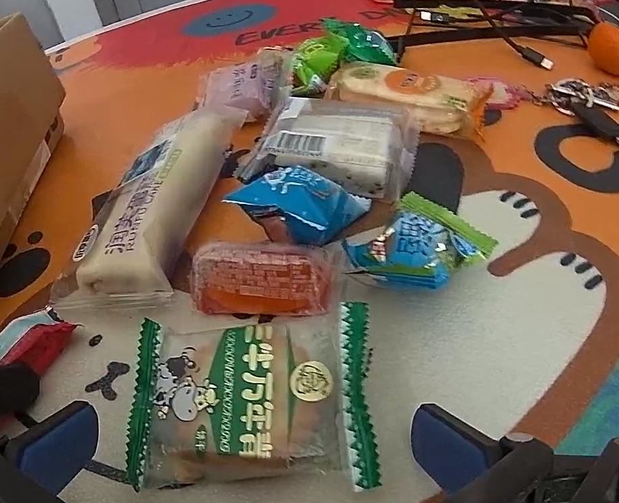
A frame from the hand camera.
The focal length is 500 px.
Prompt: For this photo, is pixel 202,290 or pixel 354,212 closer to the camera?
Response: Pixel 202,290

Prompt: Where along the depth axis is pixel 306,269, counting from the camera? In cm, please. Roughly is fine.
Response: Approximately 19 cm

Prompt: Give me the depth of pixel 506,311. In cm, please. Roughly is fine.
Response: Approximately 19 cm

Prompt: Say the depth of pixel 52,325. In cm, please. Roughly is fine.
Response: Approximately 19 cm

Prompt: how far is it pixel 615,274 to pixel 354,212
In cm, please. Roughly is fine.
Response: Approximately 12 cm

Prompt: How far does the camera sit from pixel 615,274? In cm, please. Roughly is fine.
Response: Approximately 19 cm

Prompt: What depth does the camera see pixel 324,38 at? In cm, please. Roughly is fine.
Response: Approximately 31 cm

